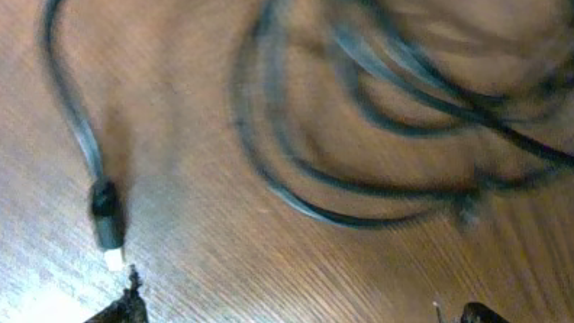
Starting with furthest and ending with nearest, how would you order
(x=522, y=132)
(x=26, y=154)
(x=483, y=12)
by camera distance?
(x=522, y=132), (x=483, y=12), (x=26, y=154)

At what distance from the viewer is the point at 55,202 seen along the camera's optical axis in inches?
5.81

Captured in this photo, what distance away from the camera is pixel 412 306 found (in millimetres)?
214

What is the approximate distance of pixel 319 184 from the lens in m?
0.172

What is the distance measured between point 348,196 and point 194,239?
0.058m

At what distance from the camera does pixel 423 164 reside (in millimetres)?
181

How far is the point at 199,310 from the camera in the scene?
7.11 inches

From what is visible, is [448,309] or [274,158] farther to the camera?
[448,309]

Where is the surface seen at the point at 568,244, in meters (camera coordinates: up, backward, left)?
(-0.042, -0.228, -0.142)

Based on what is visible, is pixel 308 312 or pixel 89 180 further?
pixel 308 312

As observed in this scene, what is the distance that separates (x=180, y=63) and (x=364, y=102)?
0.063 meters

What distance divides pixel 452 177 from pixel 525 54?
0.055 metres

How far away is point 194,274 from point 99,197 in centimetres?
4.5

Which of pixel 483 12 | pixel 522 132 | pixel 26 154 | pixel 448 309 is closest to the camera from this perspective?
pixel 26 154

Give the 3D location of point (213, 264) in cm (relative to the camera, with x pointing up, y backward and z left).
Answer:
(-3.7, -17.3, 2.6)

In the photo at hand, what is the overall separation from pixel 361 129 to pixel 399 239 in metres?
0.055

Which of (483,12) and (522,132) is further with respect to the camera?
(522,132)

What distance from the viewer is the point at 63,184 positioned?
0.146 metres

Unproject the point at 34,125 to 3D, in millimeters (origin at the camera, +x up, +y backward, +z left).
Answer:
(10, -137, 71)

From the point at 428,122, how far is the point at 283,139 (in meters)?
0.056

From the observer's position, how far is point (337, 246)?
0.611 feet

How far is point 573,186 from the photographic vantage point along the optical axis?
21.1 cm

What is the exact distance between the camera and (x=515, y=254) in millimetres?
220
